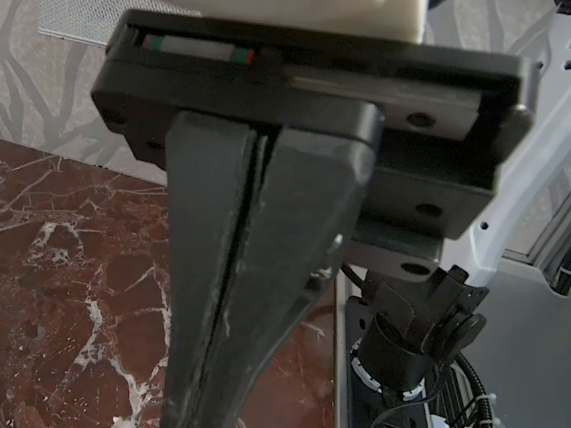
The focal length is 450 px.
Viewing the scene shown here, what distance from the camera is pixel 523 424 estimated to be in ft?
1.696

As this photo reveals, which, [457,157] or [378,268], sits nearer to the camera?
[457,157]

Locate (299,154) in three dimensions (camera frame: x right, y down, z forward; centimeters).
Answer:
(0.2, -1.2, 10.2)

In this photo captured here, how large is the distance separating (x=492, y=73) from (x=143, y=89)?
0.076m

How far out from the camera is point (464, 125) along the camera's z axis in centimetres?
11.6

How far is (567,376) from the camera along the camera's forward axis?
0.593m

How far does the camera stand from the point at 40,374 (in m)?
0.377

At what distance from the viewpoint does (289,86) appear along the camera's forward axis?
110 mm

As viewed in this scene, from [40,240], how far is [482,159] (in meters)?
0.529

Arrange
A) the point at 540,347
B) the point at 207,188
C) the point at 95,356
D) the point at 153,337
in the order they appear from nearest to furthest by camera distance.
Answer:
the point at 207,188 → the point at 95,356 → the point at 153,337 → the point at 540,347

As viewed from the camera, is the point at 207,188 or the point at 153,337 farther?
the point at 153,337

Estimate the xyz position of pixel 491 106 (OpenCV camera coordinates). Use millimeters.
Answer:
(42, -22, 114)

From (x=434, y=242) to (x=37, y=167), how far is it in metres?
0.658

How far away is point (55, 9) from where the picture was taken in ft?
1.916

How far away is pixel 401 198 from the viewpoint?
13.4 centimetres

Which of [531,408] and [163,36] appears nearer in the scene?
[163,36]

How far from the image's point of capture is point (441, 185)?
0.124 m

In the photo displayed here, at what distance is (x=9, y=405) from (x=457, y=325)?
0.383 metres

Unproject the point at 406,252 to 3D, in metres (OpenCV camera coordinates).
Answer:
(0.032, 0.011, 0.144)

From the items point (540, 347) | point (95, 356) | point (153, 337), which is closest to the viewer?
point (95, 356)

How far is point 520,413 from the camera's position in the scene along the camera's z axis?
52.7 centimetres

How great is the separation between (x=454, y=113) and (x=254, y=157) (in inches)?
1.74

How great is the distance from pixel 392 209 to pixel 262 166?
0.048 meters
